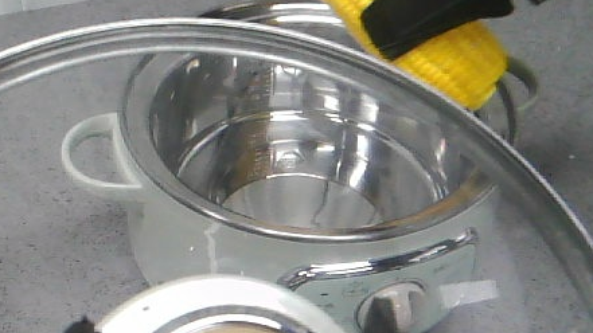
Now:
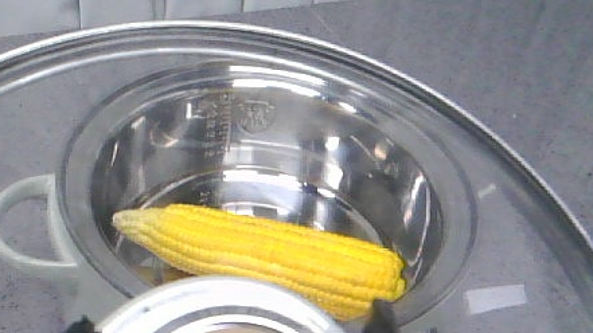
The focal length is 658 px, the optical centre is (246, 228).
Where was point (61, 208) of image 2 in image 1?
[125, 140]
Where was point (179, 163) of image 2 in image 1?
[229, 105]
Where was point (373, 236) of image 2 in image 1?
[411, 160]
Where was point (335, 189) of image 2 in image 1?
[373, 123]
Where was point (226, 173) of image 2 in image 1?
[273, 114]
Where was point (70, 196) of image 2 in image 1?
[133, 128]
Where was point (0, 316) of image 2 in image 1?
[73, 252]
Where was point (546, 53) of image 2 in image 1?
out of view
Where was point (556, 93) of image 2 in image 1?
out of view
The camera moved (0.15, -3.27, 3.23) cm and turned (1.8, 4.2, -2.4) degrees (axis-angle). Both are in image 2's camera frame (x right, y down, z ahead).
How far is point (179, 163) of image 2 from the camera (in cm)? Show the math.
Match in image 1: (229, 105)
Lens distortion: small
Corrected for the turn = (229, 105) rotated by (-1.8, -4.2, 2.4) degrees = (186, 124)
Shift in y = 124 - 163 = -39 px
Pixels from centre = 124 - 228 = -104 px
Depth = (focal length * move down - pixels from centre * move ahead) / shift = (658 * (-3.27) - (-104) * 3.23) / (-39) = (-2151.66 - (-335.92)) / (-39) = -1815.74 / (-39) = 46.6 cm
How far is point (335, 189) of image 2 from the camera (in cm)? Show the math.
Match in image 1: (373, 123)
Lens distortion: small
Corrected for the turn = (373, 123) rotated by (-1.8, -4.2, 2.4) degrees = (327, 149)
Shift in y = 149 - 189 = -40 px
Pixels from centre = 149 - 228 = -79 px
Depth = (focal length * move down - pixels from centre * move ahead) / shift = (658 * (-3.27) - (-79) * 3.23) / (-40) = (-2151.66 - (-255.17)) / (-40) = -1896.49 / (-40) = 47.4 cm
